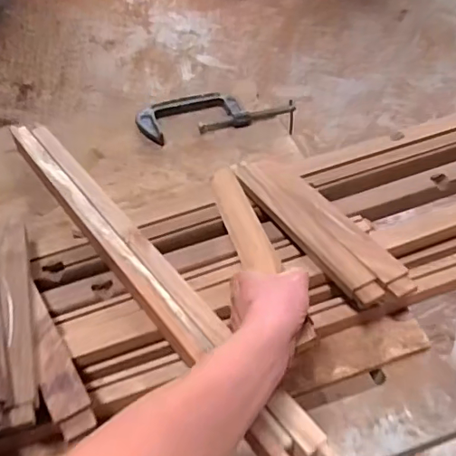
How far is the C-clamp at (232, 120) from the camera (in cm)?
97.9
